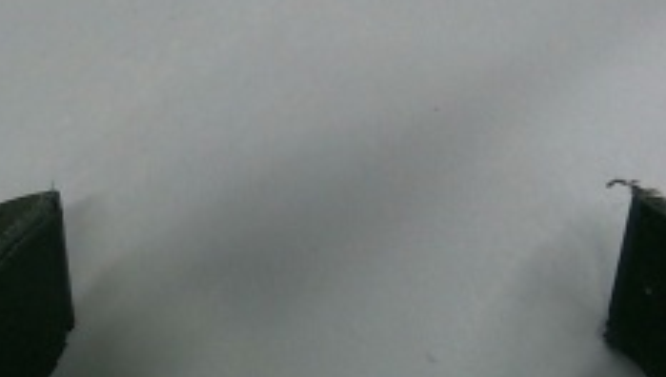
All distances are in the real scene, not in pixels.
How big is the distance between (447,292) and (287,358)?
3.2 centimetres

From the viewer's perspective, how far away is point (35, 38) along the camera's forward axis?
0.443 ft

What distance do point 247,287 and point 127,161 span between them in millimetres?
36

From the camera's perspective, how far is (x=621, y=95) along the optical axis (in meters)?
0.136

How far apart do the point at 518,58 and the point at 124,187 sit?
8.9cm

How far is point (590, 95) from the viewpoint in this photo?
136 millimetres

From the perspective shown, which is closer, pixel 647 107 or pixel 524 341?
pixel 524 341

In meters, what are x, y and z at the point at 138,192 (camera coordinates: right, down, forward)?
(-0.039, 0.001, 0.121)

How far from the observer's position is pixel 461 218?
123 mm

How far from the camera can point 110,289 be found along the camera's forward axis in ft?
0.370

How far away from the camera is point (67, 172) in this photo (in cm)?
12.2

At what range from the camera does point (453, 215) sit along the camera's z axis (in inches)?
4.83

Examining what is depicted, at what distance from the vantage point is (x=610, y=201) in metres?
0.126

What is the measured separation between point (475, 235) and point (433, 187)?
1.3 centimetres

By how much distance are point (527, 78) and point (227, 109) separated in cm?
6.5

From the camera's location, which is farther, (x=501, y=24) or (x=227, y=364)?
(x=501, y=24)

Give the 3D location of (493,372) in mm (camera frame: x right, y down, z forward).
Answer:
(28, 32, 111)

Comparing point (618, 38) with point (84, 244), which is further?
point (618, 38)

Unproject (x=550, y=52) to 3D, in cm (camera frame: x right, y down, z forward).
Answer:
(4.7, -3.0, 14.0)

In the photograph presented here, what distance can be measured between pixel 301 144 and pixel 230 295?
3.4 centimetres

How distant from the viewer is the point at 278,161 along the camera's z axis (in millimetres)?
126
